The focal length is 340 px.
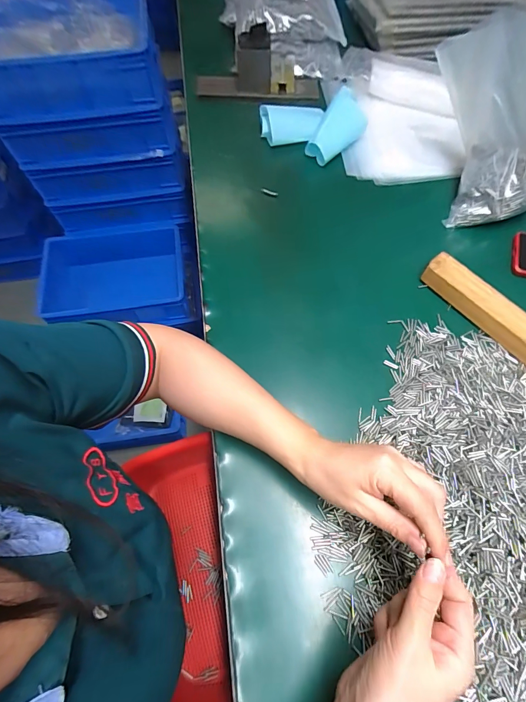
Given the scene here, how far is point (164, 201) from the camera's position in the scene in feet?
3.70

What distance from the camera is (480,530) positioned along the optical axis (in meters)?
0.28

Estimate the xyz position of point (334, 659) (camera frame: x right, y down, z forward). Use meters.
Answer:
(0.062, 0.264, 0.246)

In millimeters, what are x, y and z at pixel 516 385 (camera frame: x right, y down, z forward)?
(288, 45, 364)

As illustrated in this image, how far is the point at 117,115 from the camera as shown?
37.13 inches

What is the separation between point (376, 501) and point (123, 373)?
0.789 ft

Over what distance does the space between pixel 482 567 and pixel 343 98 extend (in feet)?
2.16

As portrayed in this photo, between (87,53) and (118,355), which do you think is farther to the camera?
(87,53)

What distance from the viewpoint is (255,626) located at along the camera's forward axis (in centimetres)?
26.5

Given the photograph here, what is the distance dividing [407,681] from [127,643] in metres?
0.18

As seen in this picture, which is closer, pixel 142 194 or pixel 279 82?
pixel 279 82

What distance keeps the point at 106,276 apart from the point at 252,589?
118.1 centimetres

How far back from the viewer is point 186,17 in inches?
39.20

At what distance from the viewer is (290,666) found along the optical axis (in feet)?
0.81

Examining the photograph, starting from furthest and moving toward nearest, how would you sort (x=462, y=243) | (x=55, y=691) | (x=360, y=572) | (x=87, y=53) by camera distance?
1. (x=87, y=53)
2. (x=462, y=243)
3. (x=360, y=572)
4. (x=55, y=691)

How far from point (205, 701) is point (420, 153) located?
798 mm

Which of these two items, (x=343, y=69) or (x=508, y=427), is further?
(x=343, y=69)

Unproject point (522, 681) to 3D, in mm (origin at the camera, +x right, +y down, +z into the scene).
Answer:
(215, 275, 227)

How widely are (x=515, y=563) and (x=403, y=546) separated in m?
0.09

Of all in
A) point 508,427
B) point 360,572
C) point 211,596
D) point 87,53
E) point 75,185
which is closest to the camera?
point 360,572

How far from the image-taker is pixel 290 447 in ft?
0.94

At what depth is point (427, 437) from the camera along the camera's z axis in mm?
335

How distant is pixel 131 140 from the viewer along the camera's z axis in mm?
989
